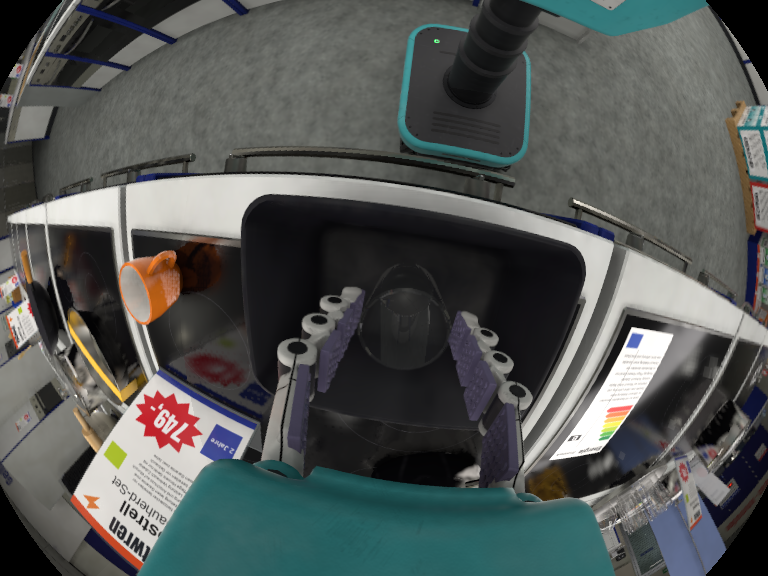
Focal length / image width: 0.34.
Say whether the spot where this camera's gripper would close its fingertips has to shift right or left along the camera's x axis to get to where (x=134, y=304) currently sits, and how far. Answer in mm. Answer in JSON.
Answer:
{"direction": "left", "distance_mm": 309}

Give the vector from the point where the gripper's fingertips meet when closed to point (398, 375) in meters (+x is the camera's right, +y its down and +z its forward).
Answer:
(-0.002, 0.046, 0.051)

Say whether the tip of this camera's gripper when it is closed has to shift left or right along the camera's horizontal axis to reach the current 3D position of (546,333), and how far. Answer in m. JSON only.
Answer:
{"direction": "right", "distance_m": 0.092}

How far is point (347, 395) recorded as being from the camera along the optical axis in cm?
17.7

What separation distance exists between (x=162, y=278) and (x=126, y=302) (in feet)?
0.233

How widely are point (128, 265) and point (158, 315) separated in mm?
65

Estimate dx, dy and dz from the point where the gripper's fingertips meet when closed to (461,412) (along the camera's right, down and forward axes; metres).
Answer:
(0.044, 0.069, 0.025)

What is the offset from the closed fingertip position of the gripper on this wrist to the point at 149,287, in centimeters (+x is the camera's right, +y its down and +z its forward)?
(-24.8, -2.4, 3.8)

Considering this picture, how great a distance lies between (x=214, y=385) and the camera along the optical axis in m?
0.301

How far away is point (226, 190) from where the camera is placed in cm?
21.4

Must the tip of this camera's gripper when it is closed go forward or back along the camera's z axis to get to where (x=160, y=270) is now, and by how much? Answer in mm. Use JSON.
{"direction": "forward", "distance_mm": 57}

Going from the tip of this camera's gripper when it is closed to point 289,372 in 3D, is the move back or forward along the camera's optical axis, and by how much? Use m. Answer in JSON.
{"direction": "back", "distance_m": 0.063}

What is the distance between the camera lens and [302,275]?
198mm

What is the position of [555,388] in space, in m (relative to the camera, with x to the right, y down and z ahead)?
(0.210, 0.123, 0.254)

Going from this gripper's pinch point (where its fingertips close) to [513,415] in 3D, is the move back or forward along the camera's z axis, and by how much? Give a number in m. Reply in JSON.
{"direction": "back", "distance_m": 0.071}

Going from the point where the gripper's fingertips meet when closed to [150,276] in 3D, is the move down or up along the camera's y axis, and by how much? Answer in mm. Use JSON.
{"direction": "up", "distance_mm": 35}

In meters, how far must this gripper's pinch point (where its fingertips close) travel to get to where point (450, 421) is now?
0.081

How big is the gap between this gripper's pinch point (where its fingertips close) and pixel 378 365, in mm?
72

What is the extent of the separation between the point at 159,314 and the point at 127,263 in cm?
6.7

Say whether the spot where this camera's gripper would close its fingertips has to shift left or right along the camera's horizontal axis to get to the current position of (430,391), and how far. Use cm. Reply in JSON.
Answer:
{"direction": "right", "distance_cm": 2.2}
